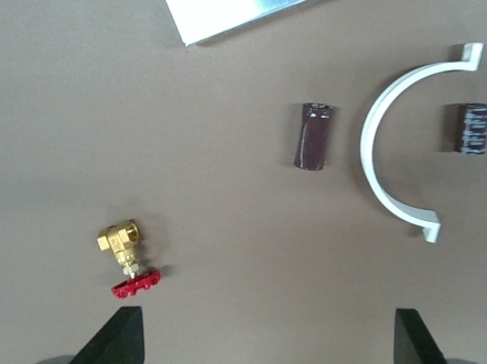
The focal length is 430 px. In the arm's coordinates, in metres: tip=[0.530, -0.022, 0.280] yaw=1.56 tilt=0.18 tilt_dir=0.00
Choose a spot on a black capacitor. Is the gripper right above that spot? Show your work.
Black capacitor: at (474, 116)
Where the gripper would land: (284, 159)
Error right in the picture ≈ 0.178 m
Error up in the picture ≈ 0.045 m
Picture right, in the arm's axes = (cos(yaw), sin(yaw)) = (cos(1.56), sin(1.56)) = (0.011, 1.000)
Picture up, in the arm's axes = (-sin(yaw), cos(yaw)) = (-1.000, 0.011)
Move = error right × picture right + error up × picture up = 0.178 × (0.011, 1.000) + 0.045 × (-1.000, 0.011) = (-0.043, 0.178) m
Goal = tip + move = (0.530, -0.022) + (-0.043, 0.178) = (0.487, 0.156) m
Length of the move = √((-0.043)² + 0.178²) = 0.183 m
Lined up (within 0.02 m)? 0.183 ≥ 0.02, so no
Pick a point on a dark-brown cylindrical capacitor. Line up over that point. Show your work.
Dark-brown cylindrical capacitor: at (315, 113)
Where the gripper would land: (284, 159)
Error right in the picture ≈ 0.030 m
Error up in the picture ≈ 0.049 m
Picture right, in the arm's axes = (cos(yaw), sin(yaw)) = (cos(1.56), sin(1.56)) = (0.011, 1.000)
Picture up, in the arm's axes = (-sin(yaw), cos(yaw)) = (-1.000, 0.011)
Move = error right × picture right + error up × picture up = 0.030 × (0.011, 1.000) + 0.049 × (-1.000, 0.011) = (-0.049, 0.031) m
Goal = tip + move = (0.530, -0.022) + (-0.049, 0.031) = (0.481, 0.009) m
Length of the move = √((-0.049)² + 0.031²) = 0.058 m
Lined up before moving (within 0.02 m)? 0.058 ≥ 0.02, so no
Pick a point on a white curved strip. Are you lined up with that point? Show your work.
White curved strip: at (422, 218)
Where the gripper would land: (284, 159)
Error right in the picture ≈ 0.139 m
Error up in the picture ≈ -0.060 m
Picture right, in the arm's axes = (cos(yaw), sin(yaw)) = (cos(1.56), sin(1.56)) = (0.011, 1.000)
Picture up, in the arm's axes = (-sin(yaw), cos(yaw)) = (-1.000, 0.011)
Move = error right × picture right + error up × picture up = 0.139 × (0.011, 1.000) + (-0.060) × (-1.000, 0.011) = (0.062, 0.138) m
Goal = tip + move = (0.530, -0.022) + (0.062, 0.138) = (0.592, 0.116) m
Length of the move = √(0.062² + 0.138²) = 0.151 m
Lined up (within 0.02 m)? 0.151 ≥ 0.02, so no
